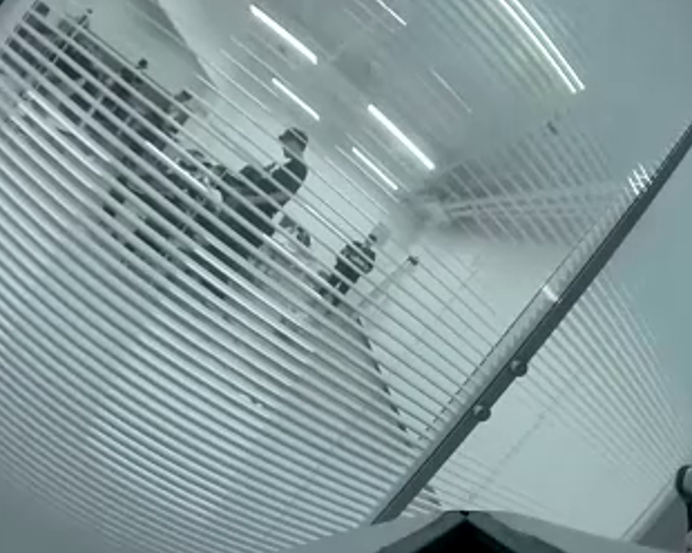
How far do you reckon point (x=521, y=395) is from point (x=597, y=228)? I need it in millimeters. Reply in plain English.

The distance from point (x=521, y=395) to point (x=597, y=228) is 356 mm.

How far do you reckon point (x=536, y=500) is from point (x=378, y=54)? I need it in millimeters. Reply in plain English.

The distance from point (x=536, y=500) to point (x=378, y=54) is 935 mm.

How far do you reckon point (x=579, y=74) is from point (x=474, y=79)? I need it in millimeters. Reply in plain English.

The distance from point (x=579, y=74) to point (x=474, y=79) is 207 mm.

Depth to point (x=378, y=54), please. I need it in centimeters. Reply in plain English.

Point (x=378, y=54) lies at roughly 45.1 cm from the camera.

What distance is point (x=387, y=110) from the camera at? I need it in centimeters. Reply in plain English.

From the lens, point (x=387, y=110) is about 46.5 cm away.

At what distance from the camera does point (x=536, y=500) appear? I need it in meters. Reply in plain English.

Seen from the camera, point (x=536, y=500) lies at a depth of 0.585 m.

